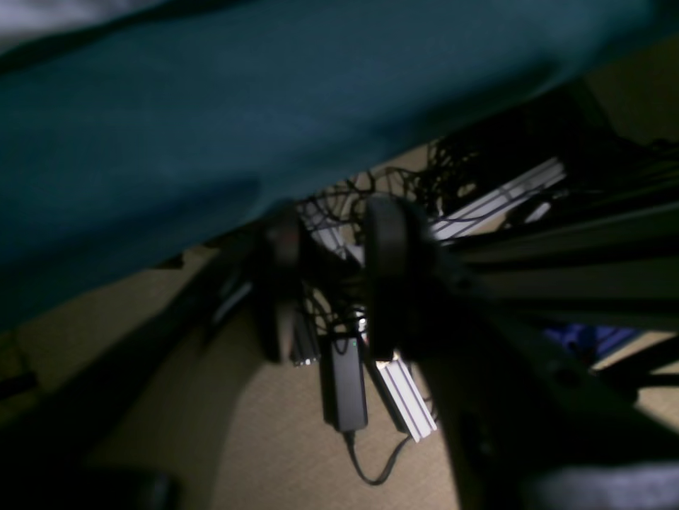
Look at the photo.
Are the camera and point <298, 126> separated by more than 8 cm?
Yes
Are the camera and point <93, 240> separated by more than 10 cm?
Yes
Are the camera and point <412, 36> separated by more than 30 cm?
No
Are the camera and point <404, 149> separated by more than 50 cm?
No
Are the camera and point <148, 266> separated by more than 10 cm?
Yes
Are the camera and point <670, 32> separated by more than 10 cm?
Yes
